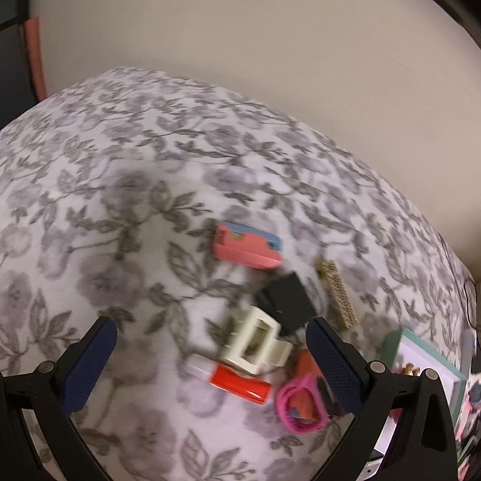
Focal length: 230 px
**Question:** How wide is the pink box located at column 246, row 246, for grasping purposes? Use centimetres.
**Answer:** 4.3

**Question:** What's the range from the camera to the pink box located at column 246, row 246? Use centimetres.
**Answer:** 22.5

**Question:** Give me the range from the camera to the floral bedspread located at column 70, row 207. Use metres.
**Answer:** 0.244

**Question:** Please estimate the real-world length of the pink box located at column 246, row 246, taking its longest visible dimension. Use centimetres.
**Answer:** 7.3

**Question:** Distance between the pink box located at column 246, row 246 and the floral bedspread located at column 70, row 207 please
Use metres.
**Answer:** 0.218

